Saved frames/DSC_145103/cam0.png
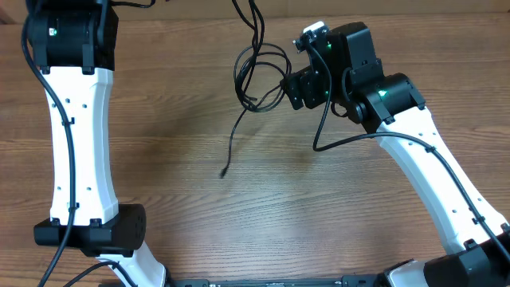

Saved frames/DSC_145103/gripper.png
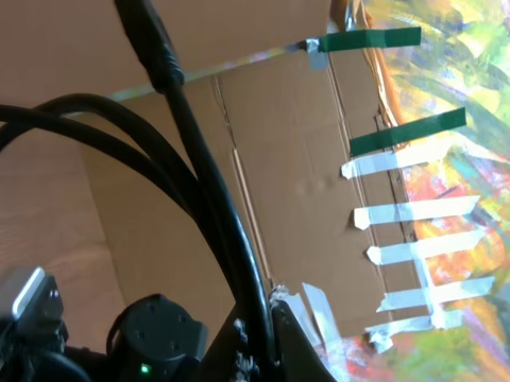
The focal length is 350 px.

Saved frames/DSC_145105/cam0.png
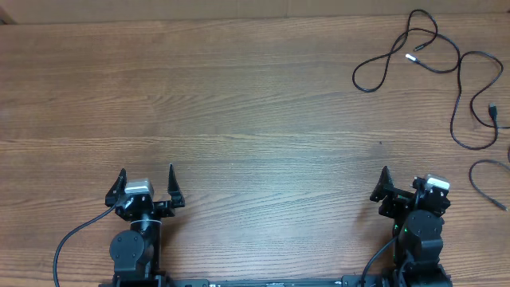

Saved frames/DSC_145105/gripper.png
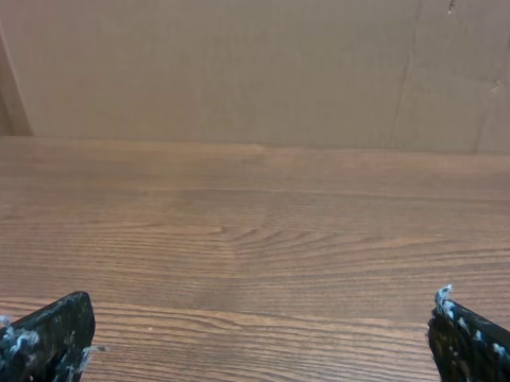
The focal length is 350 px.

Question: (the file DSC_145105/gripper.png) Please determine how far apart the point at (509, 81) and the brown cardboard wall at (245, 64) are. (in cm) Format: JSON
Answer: {"result_cm": 42.1}

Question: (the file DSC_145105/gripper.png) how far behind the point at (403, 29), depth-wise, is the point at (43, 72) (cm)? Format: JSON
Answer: {"result_cm": 10.3}

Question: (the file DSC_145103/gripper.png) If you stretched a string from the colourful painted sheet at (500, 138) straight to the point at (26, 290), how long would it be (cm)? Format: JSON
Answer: {"result_cm": 106.3}

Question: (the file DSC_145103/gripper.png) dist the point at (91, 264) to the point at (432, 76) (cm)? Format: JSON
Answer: {"result_cm": 103.6}

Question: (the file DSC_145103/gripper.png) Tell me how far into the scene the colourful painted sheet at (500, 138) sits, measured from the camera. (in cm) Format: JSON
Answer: {"result_cm": 89.2}

